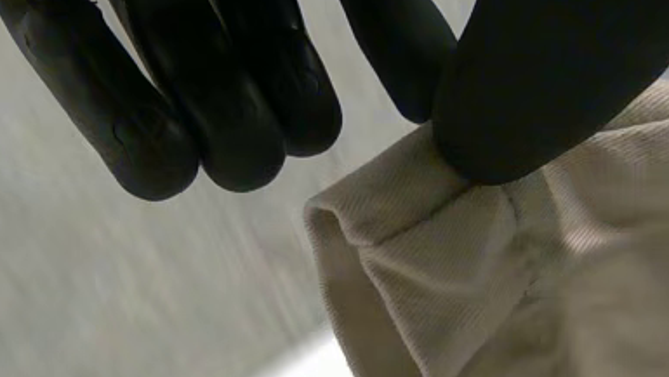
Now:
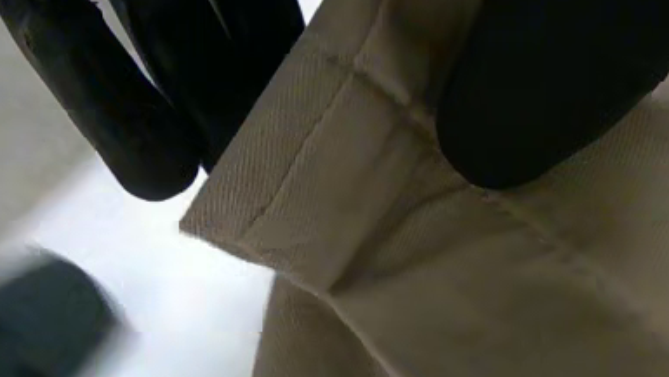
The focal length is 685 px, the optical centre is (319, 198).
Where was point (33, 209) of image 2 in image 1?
out of view
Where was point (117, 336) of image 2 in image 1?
out of view
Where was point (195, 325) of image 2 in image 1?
out of view
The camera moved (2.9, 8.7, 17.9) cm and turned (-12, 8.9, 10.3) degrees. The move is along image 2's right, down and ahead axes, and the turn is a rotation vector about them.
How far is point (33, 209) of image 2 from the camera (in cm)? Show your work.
Same point in image 1: out of view, so can't triangulate
Depth ≈ 52.2 cm
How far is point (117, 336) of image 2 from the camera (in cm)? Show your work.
Same point in image 1: out of view, so can't triangulate
Depth ≈ 27.3 cm
